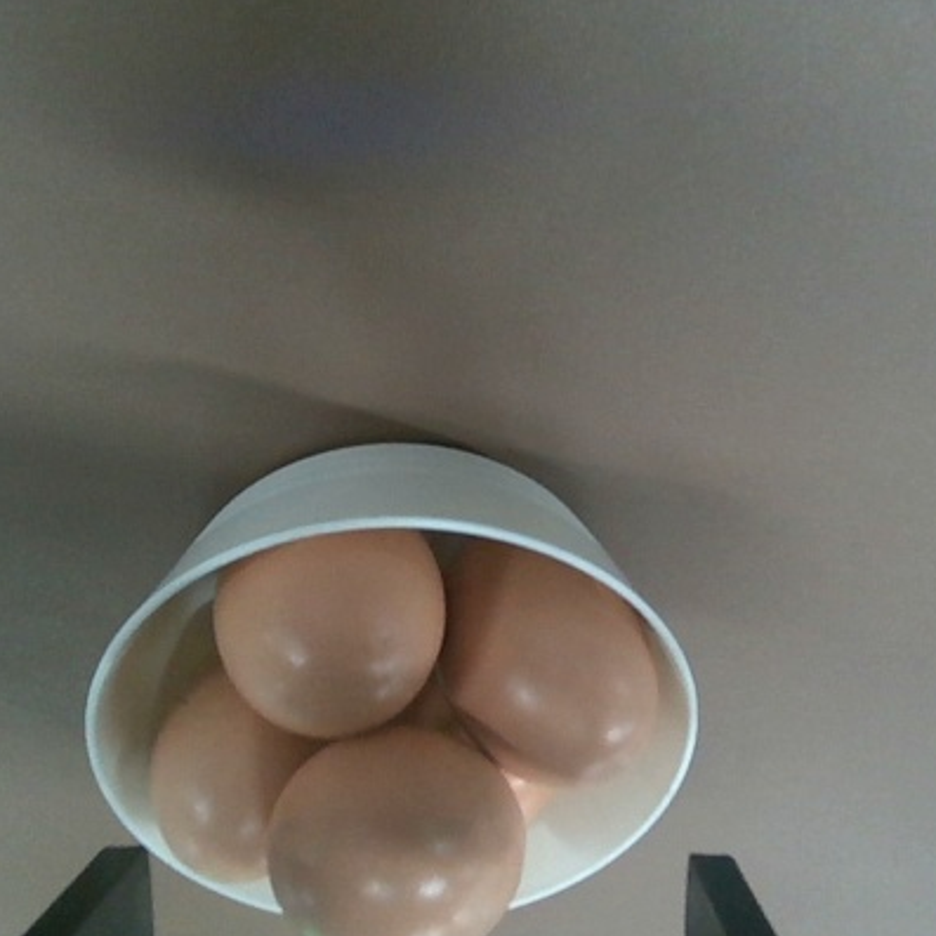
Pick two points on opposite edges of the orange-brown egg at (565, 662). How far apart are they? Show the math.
Actual size ≈ 4.0 cm
Opposite edges: (442, 662), (654, 662)
Size in the image = 654 − 442 = 212 px
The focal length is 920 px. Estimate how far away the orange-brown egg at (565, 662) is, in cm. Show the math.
Distance = focal length × actual size ÷ size in the image = 920 × 4.0 ÷ 212 = 17.4 cm
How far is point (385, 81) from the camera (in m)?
0.150
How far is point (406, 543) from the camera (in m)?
0.162
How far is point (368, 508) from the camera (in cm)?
15.0
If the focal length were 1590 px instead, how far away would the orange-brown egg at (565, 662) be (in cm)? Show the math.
Distance = focal length × actual size ÷ size in the image = 1590 × 4.0 ÷ 212 = 30.0 cm
